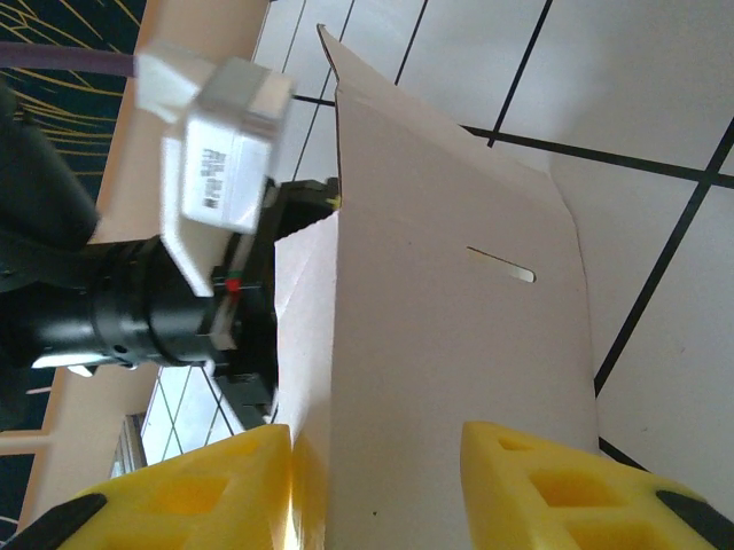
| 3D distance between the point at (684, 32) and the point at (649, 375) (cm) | 12.6 |
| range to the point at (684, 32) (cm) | 16.6 |
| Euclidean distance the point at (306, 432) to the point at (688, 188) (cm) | 15.4 |
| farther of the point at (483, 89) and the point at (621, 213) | point at (483, 89) |
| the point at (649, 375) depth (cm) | 15.7 |
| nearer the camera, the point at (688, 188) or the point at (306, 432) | point at (306, 432) |
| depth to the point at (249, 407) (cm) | 17.6 |
